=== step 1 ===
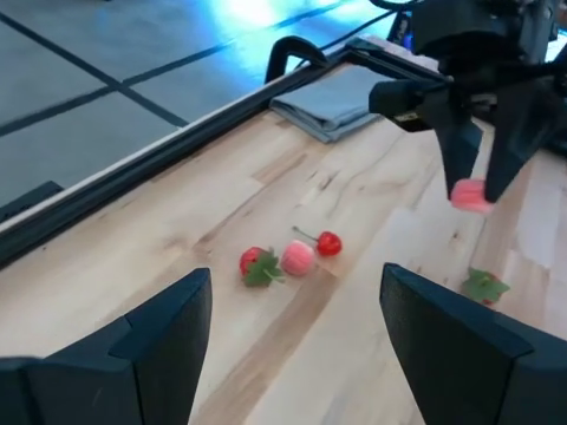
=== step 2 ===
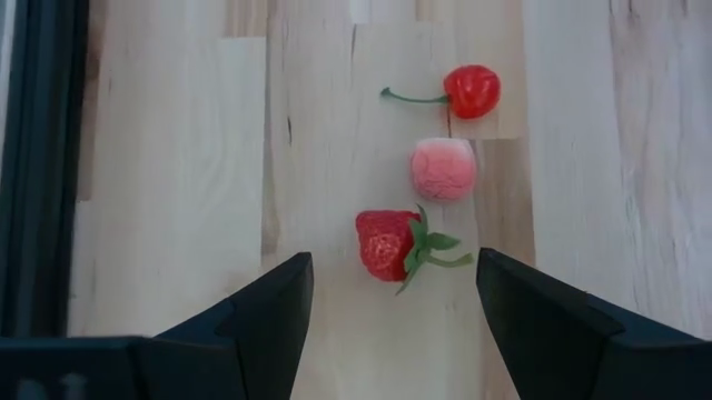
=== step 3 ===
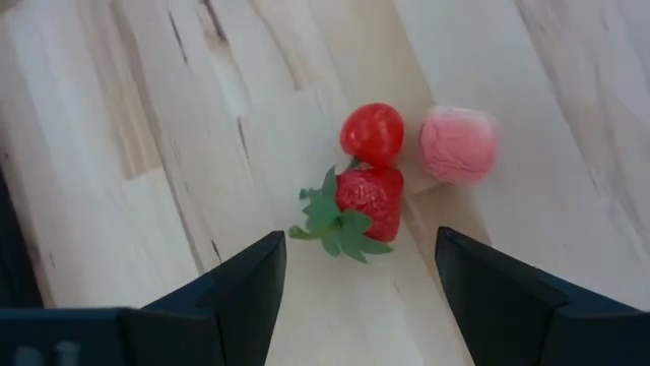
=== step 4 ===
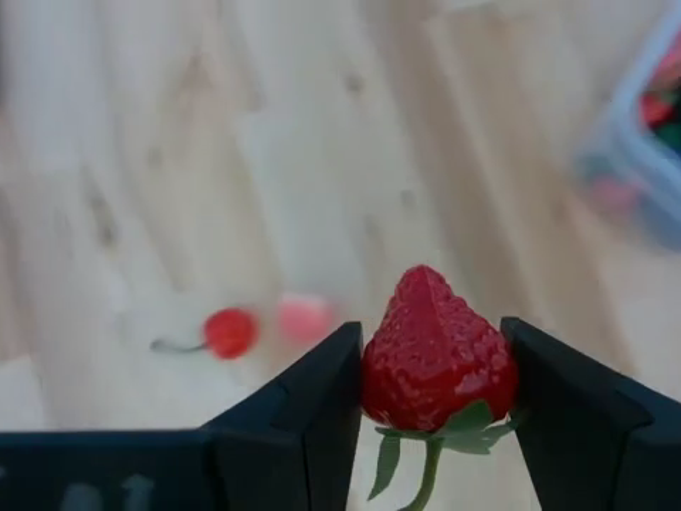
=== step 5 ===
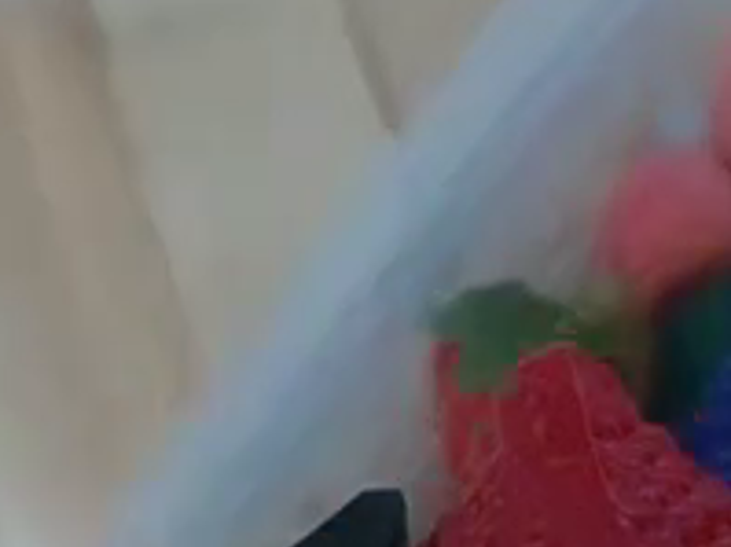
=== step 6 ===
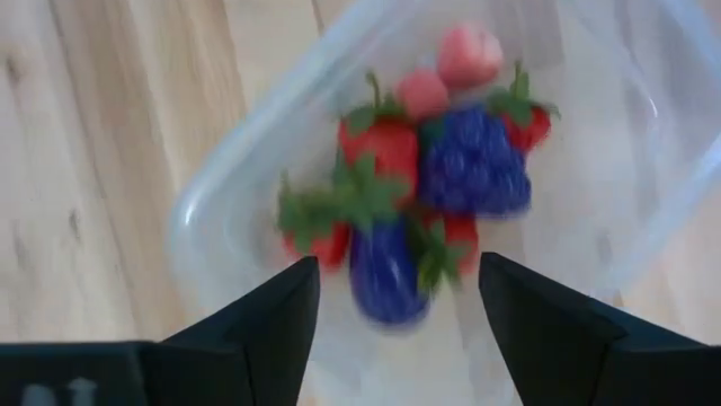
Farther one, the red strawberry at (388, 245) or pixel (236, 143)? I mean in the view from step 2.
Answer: Pixel (236, 143)
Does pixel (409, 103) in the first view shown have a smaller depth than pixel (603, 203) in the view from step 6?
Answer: Nope
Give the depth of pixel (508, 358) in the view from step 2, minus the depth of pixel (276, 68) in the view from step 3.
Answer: -66 millimetres
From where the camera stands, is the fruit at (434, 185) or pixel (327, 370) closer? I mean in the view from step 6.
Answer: The fruit at (434, 185)
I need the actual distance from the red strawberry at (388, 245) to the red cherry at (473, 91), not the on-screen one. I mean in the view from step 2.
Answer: Around 79 millimetres
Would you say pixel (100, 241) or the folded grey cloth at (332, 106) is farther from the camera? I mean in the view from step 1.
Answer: The folded grey cloth at (332, 106)
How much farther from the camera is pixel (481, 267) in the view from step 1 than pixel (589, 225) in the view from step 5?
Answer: 203 millimetres
